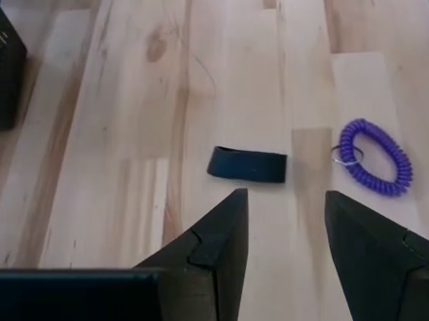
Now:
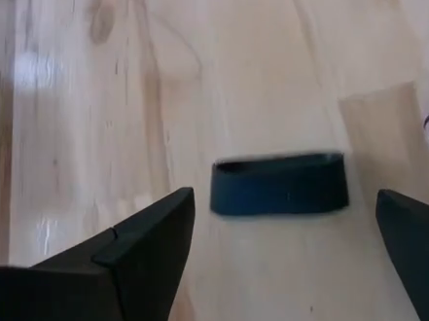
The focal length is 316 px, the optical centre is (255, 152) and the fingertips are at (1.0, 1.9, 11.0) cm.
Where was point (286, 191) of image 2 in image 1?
[253, 166]
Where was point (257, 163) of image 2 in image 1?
[240, 151]
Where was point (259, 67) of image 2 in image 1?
[250, 100]
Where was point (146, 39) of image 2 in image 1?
[184, 67]
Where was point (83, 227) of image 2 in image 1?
[118, 171]
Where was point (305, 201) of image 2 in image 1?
[262, 174]
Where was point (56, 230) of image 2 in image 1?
[99, 171]
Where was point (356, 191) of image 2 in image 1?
[290, 176]
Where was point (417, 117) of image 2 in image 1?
[329, 146]
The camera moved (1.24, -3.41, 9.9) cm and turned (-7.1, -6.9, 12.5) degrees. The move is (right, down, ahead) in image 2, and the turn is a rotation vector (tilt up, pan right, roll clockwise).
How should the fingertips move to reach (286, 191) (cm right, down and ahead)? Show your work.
Match in image 1: (253, 166)
Lens distortion: small
With the camera's turn undone = (253, 166) rotated by (7.1, 6.9, -12.5) degrees = (290, 123)
Parallax in y = 123 − 191 = -68 px
Pixels from centre = 123 − 152 = -29 px
Depth = (focal length × move down − pixels from centre × move ahead) / parallax = (316 × (-3.41) − (-29) × 9.9) / (-68) = (-1077.56 − (-287.1)) / (-68) = -790.46 / (-68) = 11.6 cm
Right of the camera = (x − centre x) × depth / focal length = (286 − 255) × 11.6 / 316 = 1.1 cm
Down from the camera = (y − centre y) × depth / focal length = (191 − 152) × 11.6 / 316 = 1.4 cm
Offset = (right, down, depth) − fingertips = (1.1, 1.4, 11.6) − (1.0, 1.9, 11.0) = (0.1, -0.5, 0.6) cm
Between the fingers? maybe
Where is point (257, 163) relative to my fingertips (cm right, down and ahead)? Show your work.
Match in image 1: (240, 151)
Lens distortion: small
With the camera's turn undone = (240, 151) rotated by (7.1, 6.9, -12.5) degrees = (274, 111)
Parallax in y = 111 − 163 = -52 px
Pixels from centre = 111 − 152 = -41 px
Depth = (focal length × move down − pixels from centre × move ahead) / parallax = (316 × (-3.41) − (-41) × 9.9) / (-52) = (-1077.56 − (-405.9)) / (-52) = -671.66 / (-52) = 12.9 cm
Right of the camera = (x − centre x) × depth / focal length = (257 − 255) × 12.9 / 316 = 0.1 cm
Down from the camera = (y − centre y) × depth / focal length = (163 − 152) × 12.9 / 316 = 0.4 cm
Offset = (right, down, depth) − fingertips = (0.1, 0.4, 12.9) − (1.0, 1.9, 11.0) = (-0.9, -1.5, 1.9) cm
Between the fingers? no
